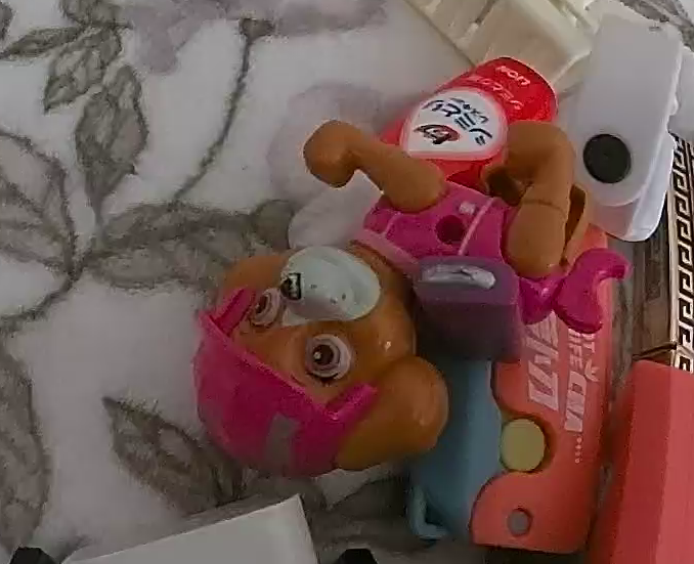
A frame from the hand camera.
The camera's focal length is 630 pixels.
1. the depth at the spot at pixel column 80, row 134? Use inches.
5.3 in.
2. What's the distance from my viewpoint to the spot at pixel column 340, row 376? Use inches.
3.9 in.
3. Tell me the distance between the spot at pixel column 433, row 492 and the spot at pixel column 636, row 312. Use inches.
3.2 in.
